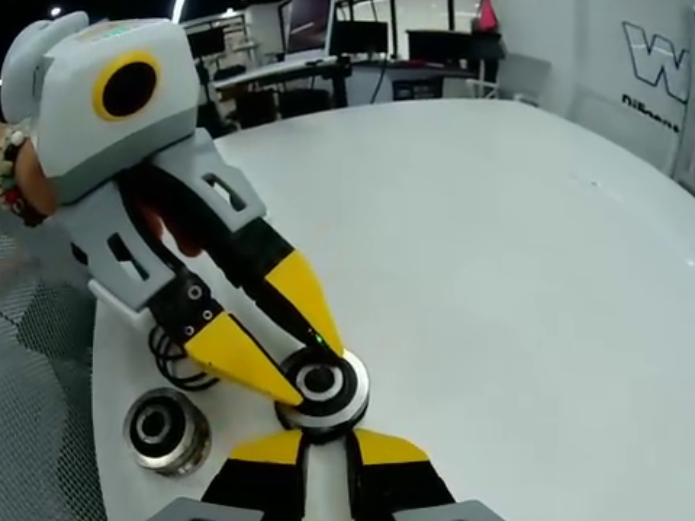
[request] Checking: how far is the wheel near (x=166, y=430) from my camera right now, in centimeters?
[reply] Roughly 9.8 cm
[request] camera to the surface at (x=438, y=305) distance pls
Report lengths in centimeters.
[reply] Roughly 17.7 cm
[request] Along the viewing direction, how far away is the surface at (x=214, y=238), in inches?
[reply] Roughly 4.9 in
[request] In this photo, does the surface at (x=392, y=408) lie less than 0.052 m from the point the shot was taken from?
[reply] Nope
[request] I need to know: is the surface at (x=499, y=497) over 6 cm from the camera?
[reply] Yep
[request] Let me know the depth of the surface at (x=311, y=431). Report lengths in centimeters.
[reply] Roughly 11.1 cm
